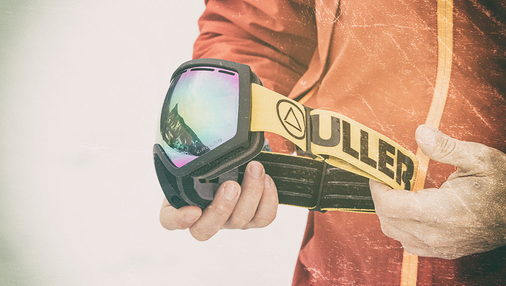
Based on this photo, what's the distance between the iridescent mirrored lens near (199, 112) and the yellow goggle strap near (333, 138)? No need to be exact. Answer: 13 centimeters.
Give me the direct distance from the surface at (316, 116) to the surface at (236, 101). No need to be exact. Answer: 8 centimeters.
Say the depth of the yellow goggle strap near (333, 138). No need to be exact. Answer: 39 centimeters.
Straight-line distance, the surface at (232, 15) to the surface at (216, 114)? No need to be exact. Answer: 16 centimeters.
Compute the depth of the iridescent mirrored lens near (199, 112) in camera coordinates. No need to be exact. Answer: 39 centimeters.
